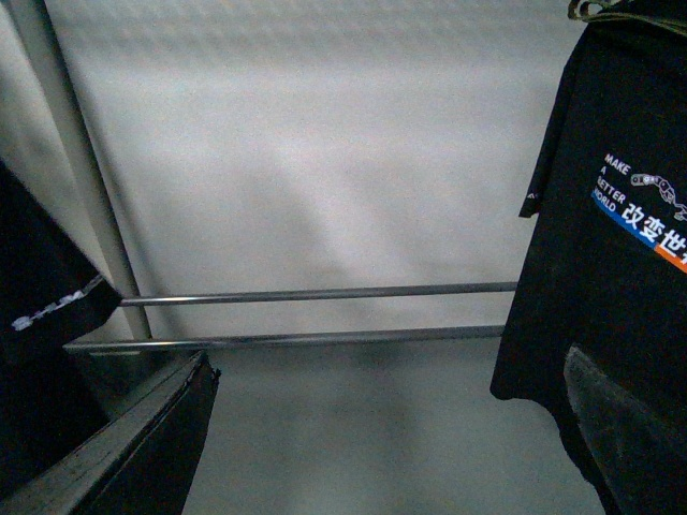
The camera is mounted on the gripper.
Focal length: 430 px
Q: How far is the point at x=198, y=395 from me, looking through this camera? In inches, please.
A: about 3.5 inches
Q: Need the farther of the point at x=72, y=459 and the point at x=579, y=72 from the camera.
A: the point at x=579, y=72
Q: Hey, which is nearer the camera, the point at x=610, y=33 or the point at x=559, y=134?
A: the point at x=610, y=33
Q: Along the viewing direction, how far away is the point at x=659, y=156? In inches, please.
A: about 21.7 inches
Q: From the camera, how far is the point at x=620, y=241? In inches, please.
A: about 25.1 inches
